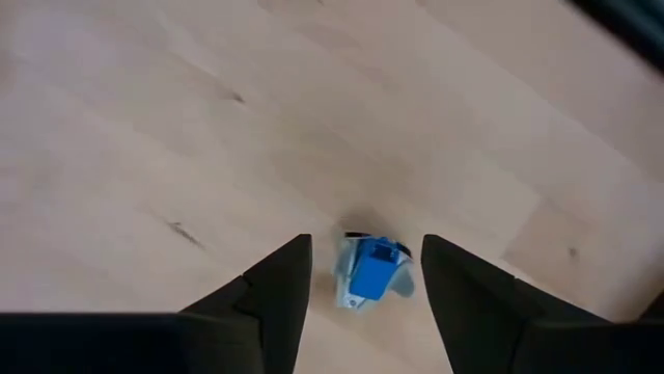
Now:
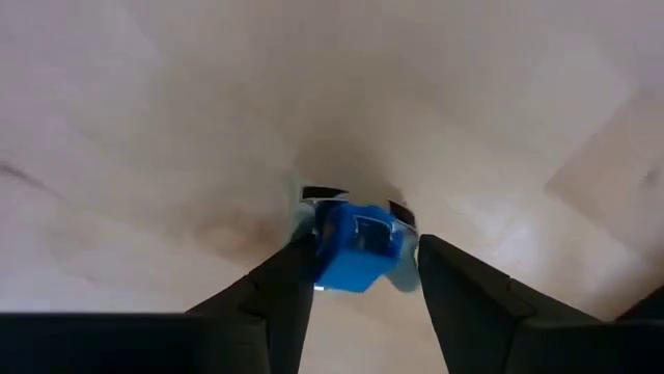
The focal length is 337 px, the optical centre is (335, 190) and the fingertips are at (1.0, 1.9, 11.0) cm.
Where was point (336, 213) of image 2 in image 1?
[364, 242]
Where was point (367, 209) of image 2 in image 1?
[381, 239]
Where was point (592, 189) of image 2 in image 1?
[536, 259]
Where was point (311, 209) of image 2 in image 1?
[350, 245]
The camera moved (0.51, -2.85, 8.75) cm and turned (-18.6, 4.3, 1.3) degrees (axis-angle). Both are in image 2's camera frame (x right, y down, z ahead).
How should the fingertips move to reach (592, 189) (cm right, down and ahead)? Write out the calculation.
In image 1: (536, 259)
Lens distortion: small
With the camera's turn undone = (536, 259) rotated by (18.6, -4.3, -1.3) degrees = (501, 144)
Parallax in x = 501 - 592 = -91 px
Pixels from centre = 501 - 335 = 166 px
Depth = (focal length · move right - pixels from centre · move ahead) / parallax = (337 · 0.51 - 166 · 8.75) / (-91) = (171.87 - 1452.5) / (-91) = -1280.63 / (-91) = 14.1 cm
Right of the camera ≈ 10.9 cm
Down from the camera ≈ -0.1 cm
Offset = (right, down, depth) - fingertips = (10.9, -0.1, 14.1) - (1.0, 1.9, 11.0) = (9.9, -2.0, 3.1) cm
Would closing now pinch that exact spot? no
